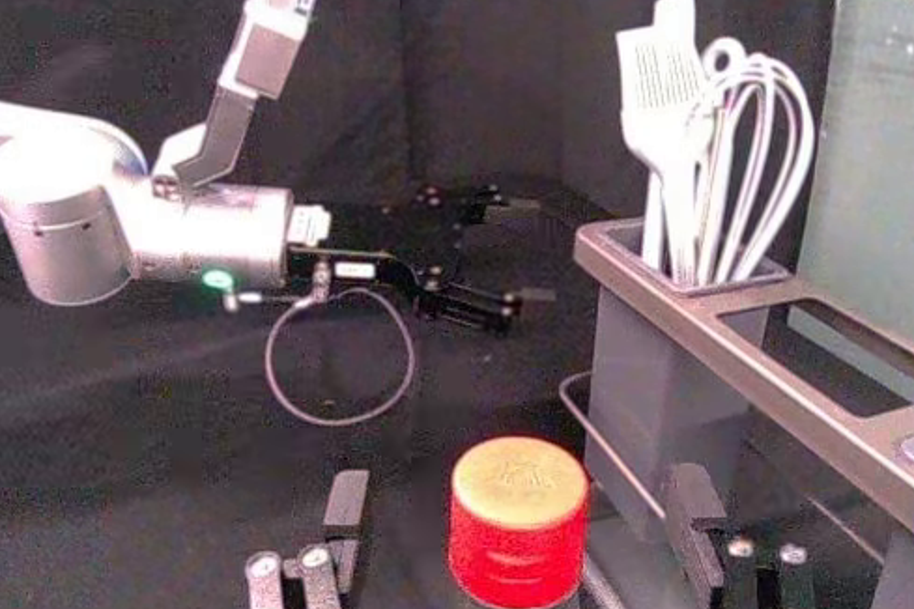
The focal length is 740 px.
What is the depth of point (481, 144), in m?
0.899
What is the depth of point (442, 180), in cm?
89.8
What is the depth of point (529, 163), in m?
0.924
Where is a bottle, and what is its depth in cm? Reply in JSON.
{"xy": [516, 525], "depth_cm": 14.4}
